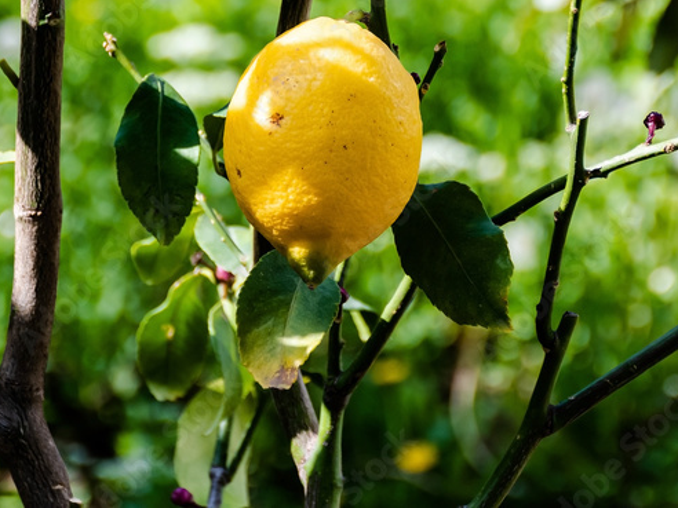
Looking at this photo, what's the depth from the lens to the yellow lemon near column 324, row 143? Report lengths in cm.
58.4 cm
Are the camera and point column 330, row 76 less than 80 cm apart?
yes
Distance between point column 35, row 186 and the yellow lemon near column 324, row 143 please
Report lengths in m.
0.137 m
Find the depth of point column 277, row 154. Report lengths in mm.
588 mm
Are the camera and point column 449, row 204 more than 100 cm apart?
no
